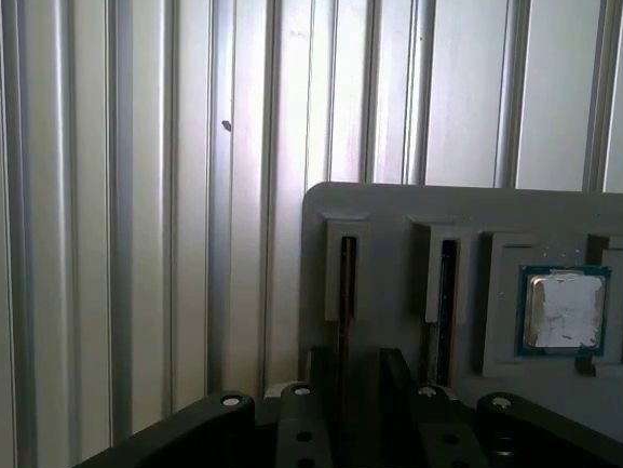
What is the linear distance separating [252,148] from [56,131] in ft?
0.259

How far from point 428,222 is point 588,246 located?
69 millimetres

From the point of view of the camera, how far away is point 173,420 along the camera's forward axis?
98 millimetres

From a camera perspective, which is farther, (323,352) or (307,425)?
(323,352)

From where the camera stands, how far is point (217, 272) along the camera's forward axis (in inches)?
7.11

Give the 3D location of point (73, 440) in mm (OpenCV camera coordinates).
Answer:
(-104, 90, 186)

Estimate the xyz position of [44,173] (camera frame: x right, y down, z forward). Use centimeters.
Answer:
(-10.9, -2.5, 17.6)

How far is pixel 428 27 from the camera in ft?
0.569

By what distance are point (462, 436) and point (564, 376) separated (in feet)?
0.380

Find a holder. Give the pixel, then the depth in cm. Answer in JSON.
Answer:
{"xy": [400, 212], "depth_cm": 16.8}

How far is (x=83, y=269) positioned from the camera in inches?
7.07

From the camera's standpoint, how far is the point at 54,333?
0.596 feet

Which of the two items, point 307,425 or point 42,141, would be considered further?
point 42,141

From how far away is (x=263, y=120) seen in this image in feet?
0.577

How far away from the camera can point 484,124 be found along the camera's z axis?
17.7 cm

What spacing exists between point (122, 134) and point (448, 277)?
0.460 ft

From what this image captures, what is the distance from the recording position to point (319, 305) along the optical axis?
17.3cm
